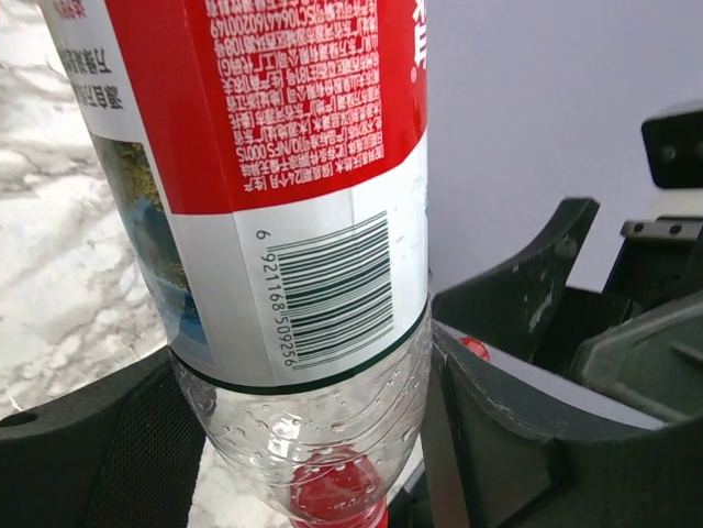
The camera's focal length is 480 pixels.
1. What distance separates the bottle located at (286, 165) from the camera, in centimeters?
6.6 centimeters, roughly.
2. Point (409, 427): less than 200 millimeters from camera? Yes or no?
Yes
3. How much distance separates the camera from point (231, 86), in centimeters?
Roughly 6.0 centimeters from the viewpoint.
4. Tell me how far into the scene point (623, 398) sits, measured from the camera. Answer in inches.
Approximately 6.0 inches.
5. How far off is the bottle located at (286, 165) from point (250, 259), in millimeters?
That's roughly 16 millimeters.
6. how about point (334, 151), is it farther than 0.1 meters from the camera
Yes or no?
No
